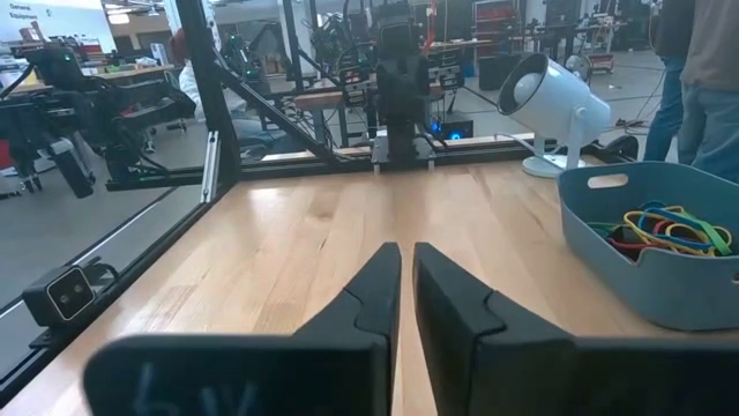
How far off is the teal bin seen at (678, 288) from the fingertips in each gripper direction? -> 22.5 cm to the right, then 10.1 cm down, then 14.8 cm forward
